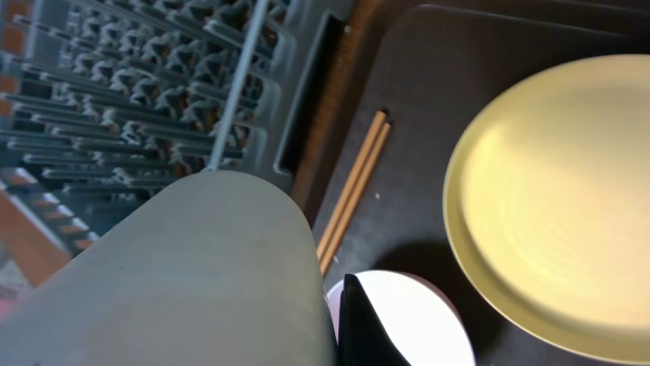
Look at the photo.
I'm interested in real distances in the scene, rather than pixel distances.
The spot at (437, 60) lies at a distance from the spot at (429, 177) of about 9.5 cm.
The spot at (534, 194) lies at roughly 24.2 cm from the camera.
The 3D distance between the spot at (543, 87) and the spot at (221, 183) comes to 23.1 cm.
The image puts the spot at (437, 60) at a depth of 27.7 cm.
From where the picture was taken, the spot at (221, 183) is about 10.5 cm away.
The real-world distance between the spot at (629, 66) and the spot at (534, 194) is approximately 9.5 cm.
In camera coordinates, the spot at (543, 87) has a depth of 23.2 cm.
Measured from the camera, the spot at (629, 66) is 20.8 cm away.
